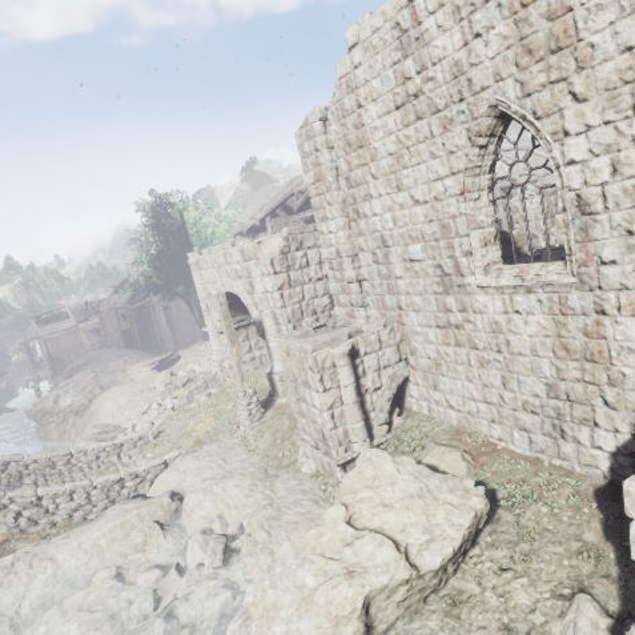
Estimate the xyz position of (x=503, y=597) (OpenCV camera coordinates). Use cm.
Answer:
(298, 445, 641)

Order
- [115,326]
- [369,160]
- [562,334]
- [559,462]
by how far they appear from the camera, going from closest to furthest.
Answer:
[562,334]
[559,462]
[369,160]
[115,326]

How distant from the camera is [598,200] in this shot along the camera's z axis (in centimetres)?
635

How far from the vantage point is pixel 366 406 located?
1091 centimetres

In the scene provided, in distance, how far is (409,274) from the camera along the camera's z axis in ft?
34.2

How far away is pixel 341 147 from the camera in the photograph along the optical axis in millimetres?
11241

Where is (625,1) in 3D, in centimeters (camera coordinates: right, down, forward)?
(410, -419, 545)

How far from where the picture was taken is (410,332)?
35.9ft

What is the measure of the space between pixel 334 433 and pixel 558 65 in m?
8.54

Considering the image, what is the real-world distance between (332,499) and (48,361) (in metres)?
67.5

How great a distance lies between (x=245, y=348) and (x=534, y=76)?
16944mm

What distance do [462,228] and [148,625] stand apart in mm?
10401

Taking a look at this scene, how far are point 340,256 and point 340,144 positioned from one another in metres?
2.92

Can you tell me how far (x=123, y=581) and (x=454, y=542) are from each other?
8410 mm

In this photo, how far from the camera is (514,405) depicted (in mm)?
8602

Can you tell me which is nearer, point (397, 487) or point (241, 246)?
point (397, 487)

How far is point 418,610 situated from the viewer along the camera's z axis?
682 cm

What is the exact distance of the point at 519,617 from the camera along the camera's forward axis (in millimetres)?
6055

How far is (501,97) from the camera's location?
23.8 ft

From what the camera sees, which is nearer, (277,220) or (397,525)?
(397,525)

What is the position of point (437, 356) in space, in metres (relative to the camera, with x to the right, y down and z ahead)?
(3.01, 0.96, 10.35)

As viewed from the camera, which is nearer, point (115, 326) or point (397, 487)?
point (397, 487)

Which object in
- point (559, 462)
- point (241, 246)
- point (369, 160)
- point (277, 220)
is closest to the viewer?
point (559, 462)
